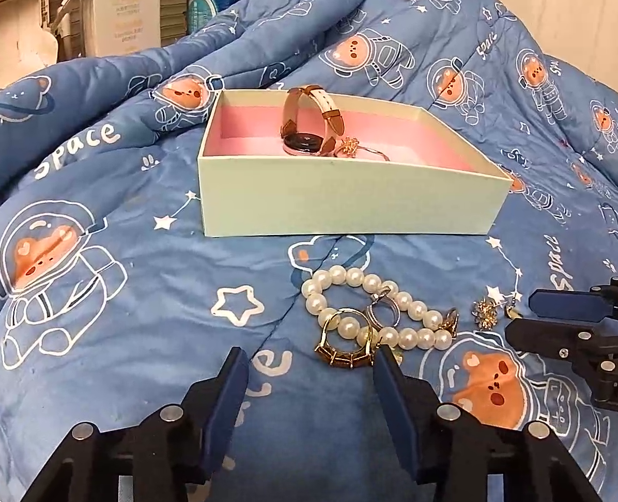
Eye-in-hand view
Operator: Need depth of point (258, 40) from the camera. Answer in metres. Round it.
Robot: The depth is 0.28 m.
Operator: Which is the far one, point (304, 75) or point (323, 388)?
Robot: I think point (304, 75).
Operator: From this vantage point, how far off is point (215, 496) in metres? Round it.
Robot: 0.07 m or so.
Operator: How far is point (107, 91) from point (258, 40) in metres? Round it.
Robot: Around 0.17 m, point to point.
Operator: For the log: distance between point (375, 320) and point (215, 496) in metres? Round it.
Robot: They're about 0.10 m apart.
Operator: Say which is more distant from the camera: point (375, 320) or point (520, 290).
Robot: The farther one is point (520, 290).
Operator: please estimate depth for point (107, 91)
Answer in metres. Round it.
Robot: Maybe 0.20 m.
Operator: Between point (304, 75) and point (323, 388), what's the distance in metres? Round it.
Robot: Straight line: 0.33 m.
